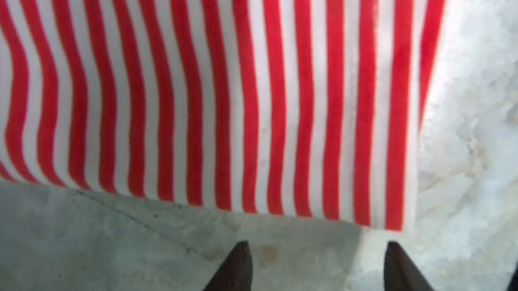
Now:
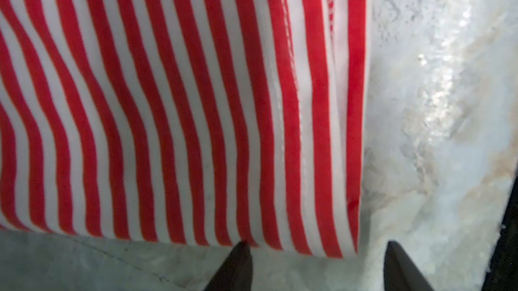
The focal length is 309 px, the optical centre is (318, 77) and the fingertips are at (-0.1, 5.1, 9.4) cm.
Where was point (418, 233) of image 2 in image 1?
[460, 216]
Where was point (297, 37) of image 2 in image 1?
[384, 2]
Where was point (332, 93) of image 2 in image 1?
[413, 61]
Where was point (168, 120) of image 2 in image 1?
[229, 78]
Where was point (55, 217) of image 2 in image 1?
[96, 172]
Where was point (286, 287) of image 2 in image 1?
[318, 266]
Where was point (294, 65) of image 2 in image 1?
[377, 30]
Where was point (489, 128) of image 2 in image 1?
out of view
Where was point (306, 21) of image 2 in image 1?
out of view
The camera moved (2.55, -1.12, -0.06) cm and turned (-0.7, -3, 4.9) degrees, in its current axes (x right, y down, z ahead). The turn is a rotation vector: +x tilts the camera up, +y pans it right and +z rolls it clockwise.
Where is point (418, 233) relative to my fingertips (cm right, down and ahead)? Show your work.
In image 1: (460, 216)
Lens distortion: small
Without the rotation = (460, 216) rotated by (0.7, 3, -4.9) degrees = (491, 202)
Shift in x = 491 - 418 = 73 px
Pixels from centre = 491 - 318 = 173 px
Depth = (focal length × move right - pixels from centre × move ahead) / shift = (309 × 2.55 - 173 × (-0.06)) / 73 = (787.95 - (-10.38)) / 73 = 798.33 / 73 = 10.9 cm
Right of the camera ≈ 3.6 cm
Down from the camera ≈ 5.1 cm
Offset = (right, down, depth) - fingertips = (3.6, 5.1, 10.9) - (-0.1, 5.1, 9.4) = (3.7, 0.0, 1.5) cm
Would closing now pinch that exact spot? maybe
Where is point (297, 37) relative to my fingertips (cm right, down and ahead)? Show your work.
In image 1: (384, 2)
Lens distortion: small
Without the rotation = (384, 2) rotated by (0.7, 3, -4.9) degrees = (394, -9)
Shift in x = 394 - 297 = 97 px
Pixels from centre = 394 - 318 = 76 px
Depth = (focal length × move right - pixels from centre × move ahead) / shift = (309 × 2.55 - 76 × (-0.06)) / 97 = (787.95 - (-4.56)) / 97 = 792.51 / 97 = 8.2 cm
Right of the camera = (x - centre x) × depth / focal length = (297 - 318) × 8.2 / 309 = -0.6 cm
Down from the camera = (y - centre y) × depth / focal length = (37 - 77) × 8.2 / 309 = -1.1 cm
Offset = (right, down, depth) - fingertips = (-0.6, -1.1, 8.2) - (-0.1, 5.1, 9.4) = (-0.5, -6.2, -1.2) cm
Would closing now pinch that exact spot? no
